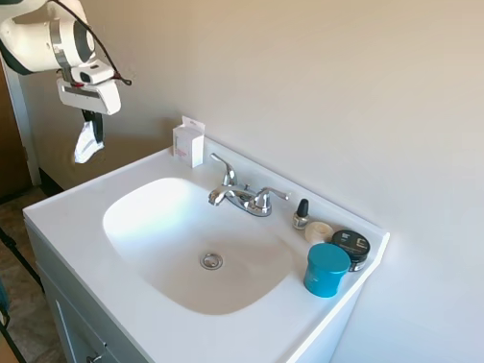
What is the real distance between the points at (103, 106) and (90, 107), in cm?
5.1
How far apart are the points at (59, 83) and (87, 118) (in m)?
0.114
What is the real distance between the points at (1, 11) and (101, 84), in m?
0.294
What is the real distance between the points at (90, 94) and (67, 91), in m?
0.091
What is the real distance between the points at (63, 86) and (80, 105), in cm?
6.7
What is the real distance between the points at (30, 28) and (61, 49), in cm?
7.5
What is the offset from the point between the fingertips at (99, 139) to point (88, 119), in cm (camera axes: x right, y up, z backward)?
-1.8, 4.8, 3.7
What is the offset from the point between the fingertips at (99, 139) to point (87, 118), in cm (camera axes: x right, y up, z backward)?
-2.0, 5.1, 3.7
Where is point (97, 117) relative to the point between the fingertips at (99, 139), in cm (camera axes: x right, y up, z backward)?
0.8, 5.1, 4.9
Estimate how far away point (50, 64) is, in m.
0.767
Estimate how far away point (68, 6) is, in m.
0.789
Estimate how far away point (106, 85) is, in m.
0.865
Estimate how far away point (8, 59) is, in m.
0.738
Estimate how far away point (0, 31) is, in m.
0.654
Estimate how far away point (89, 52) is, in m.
0.781
